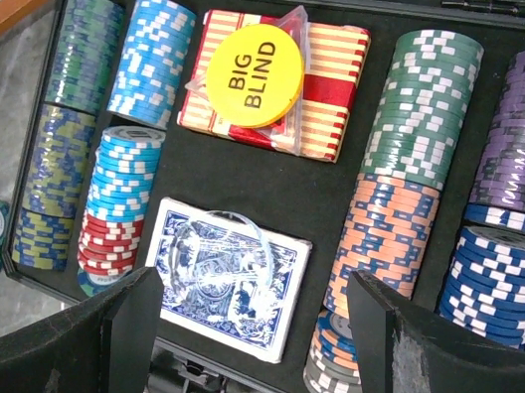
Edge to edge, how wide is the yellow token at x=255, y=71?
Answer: 1.9 inches wide.
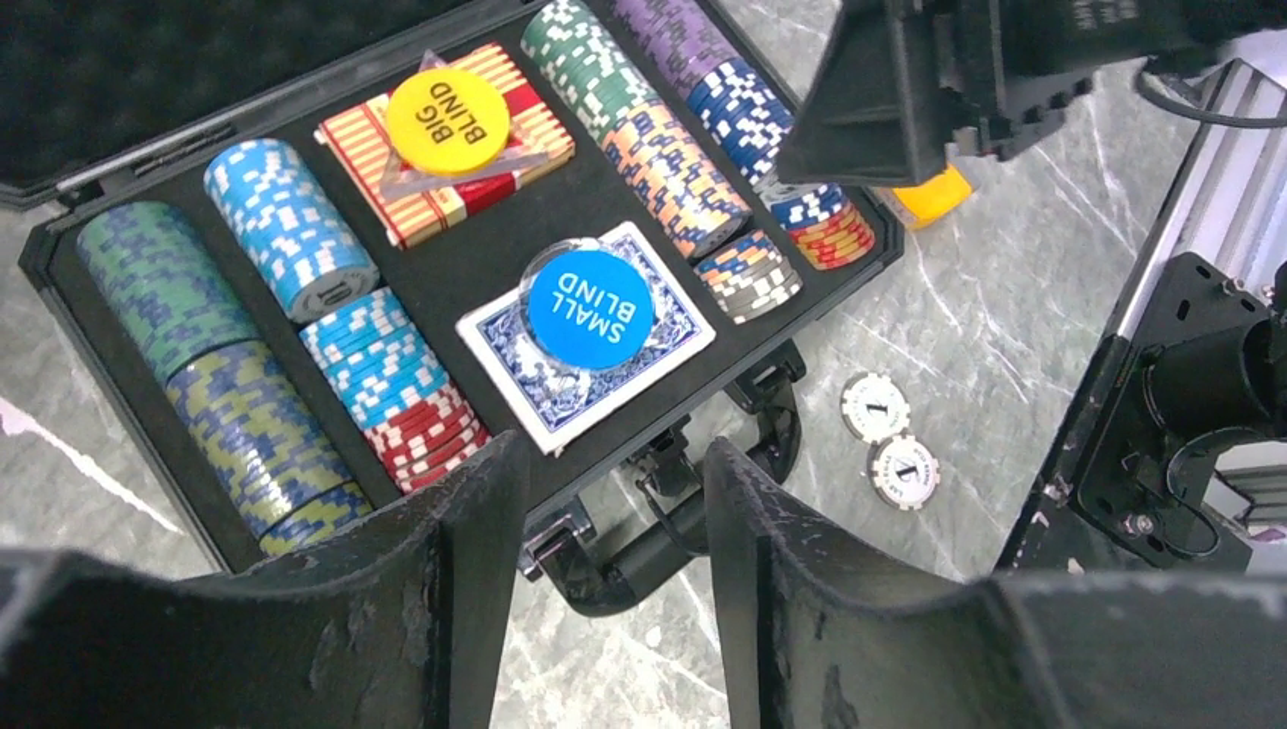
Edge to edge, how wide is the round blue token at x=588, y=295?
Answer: 2.0 inches wide.
